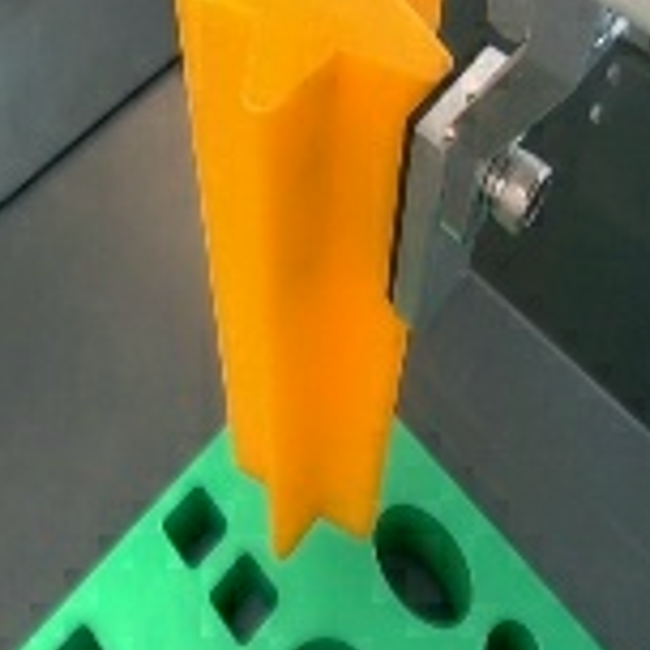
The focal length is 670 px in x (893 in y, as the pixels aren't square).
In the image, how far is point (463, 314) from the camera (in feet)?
1.47

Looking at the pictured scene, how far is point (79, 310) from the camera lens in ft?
1.45

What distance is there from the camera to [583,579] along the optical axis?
375mm

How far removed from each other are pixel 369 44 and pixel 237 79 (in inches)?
1.00

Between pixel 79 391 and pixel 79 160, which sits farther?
pixel 79 160

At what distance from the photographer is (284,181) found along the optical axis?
0.390ft

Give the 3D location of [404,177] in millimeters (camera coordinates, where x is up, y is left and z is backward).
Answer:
(19, -14, -116)

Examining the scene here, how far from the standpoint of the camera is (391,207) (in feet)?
0.42

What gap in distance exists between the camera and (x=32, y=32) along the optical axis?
18.54 inches

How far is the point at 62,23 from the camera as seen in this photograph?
48.2 cm

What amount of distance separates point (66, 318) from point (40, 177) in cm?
10.3

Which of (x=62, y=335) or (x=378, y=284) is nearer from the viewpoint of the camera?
(x=378, y=284)

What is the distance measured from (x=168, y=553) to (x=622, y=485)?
26.3 cm

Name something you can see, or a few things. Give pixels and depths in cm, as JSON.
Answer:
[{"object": "prism", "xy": [305, 254], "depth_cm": 13.5}]

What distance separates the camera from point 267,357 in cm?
15.0

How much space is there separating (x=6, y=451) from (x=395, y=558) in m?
0.24

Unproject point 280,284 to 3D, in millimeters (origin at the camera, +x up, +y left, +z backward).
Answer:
(6, 9, -136)
